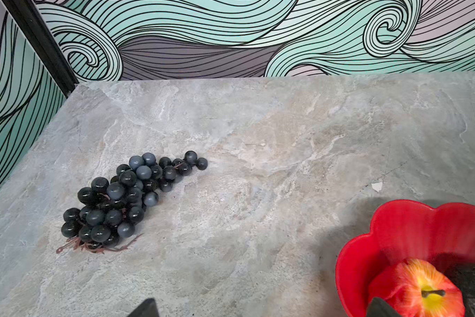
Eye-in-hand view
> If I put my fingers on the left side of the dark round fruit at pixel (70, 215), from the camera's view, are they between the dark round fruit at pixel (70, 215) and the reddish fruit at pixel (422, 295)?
No.
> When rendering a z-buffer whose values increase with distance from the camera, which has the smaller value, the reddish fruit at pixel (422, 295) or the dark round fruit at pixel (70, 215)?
The reddish fruit.
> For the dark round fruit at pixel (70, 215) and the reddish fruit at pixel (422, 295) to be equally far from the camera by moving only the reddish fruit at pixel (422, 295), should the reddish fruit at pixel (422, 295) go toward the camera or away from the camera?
Away from the camera.
